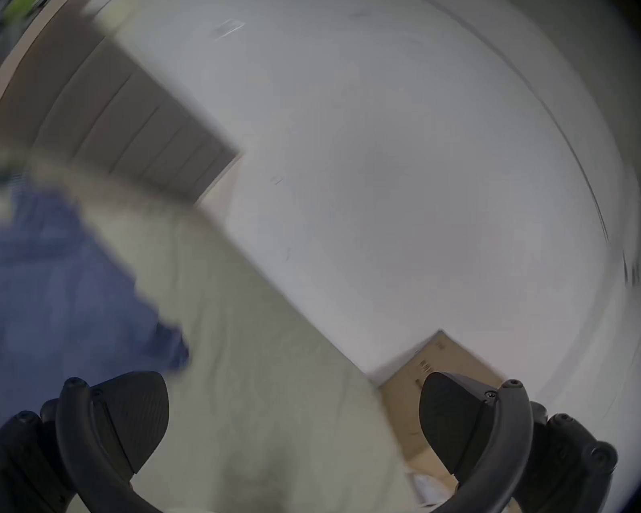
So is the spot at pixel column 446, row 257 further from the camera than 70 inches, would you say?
No.
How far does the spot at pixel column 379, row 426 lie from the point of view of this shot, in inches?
27.2 inches.
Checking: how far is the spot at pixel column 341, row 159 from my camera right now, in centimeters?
117.8 centimeters.
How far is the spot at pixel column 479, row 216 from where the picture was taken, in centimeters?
115.9 centimeters.
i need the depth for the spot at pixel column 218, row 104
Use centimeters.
118.1 centimeters.
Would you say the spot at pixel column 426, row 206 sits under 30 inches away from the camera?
No.
